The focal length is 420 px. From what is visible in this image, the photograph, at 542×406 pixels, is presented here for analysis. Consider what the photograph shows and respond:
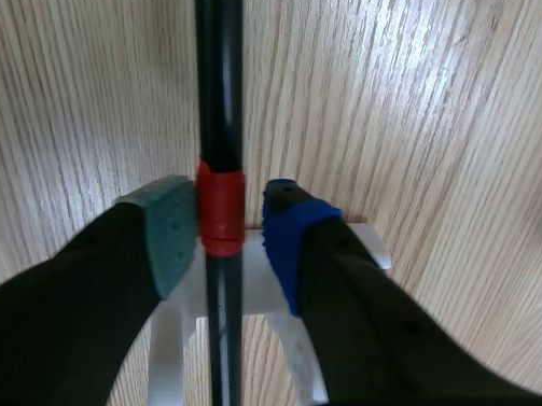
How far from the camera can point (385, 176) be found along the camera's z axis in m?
0.16

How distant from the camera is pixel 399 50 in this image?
132 millimetres

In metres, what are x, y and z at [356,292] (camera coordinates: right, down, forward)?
(0.014, 0.015, 0.072)

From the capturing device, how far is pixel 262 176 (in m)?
0.15

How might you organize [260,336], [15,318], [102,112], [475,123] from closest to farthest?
[15,318] → [102,112] → [475,123] → [260,336]

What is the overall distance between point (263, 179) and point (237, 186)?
1.76 inches

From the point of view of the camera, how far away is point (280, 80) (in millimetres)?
131

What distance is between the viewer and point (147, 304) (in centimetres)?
9.7

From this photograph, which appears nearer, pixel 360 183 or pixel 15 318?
pixel 15 318

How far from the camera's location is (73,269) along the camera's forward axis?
73mm

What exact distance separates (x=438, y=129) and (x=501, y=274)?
0.10 meters

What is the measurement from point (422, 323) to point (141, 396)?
0.650 feet

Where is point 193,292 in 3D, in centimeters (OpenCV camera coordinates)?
(-2.6, 3.0, 14.2)

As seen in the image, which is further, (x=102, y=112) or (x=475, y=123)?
(x=475, y=123)

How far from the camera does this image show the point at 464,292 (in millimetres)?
211

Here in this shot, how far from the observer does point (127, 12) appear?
11.3 cm

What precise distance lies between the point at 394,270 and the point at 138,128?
127mm

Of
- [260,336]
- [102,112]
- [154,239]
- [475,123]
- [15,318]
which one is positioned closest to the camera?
[15,318]

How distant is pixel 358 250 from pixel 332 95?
0.228 feet

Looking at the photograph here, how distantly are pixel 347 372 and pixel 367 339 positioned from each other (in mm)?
12

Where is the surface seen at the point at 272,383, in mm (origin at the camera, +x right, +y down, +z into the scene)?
(1, 97, 231)

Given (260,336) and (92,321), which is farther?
(260,336)

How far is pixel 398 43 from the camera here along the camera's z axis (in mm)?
131
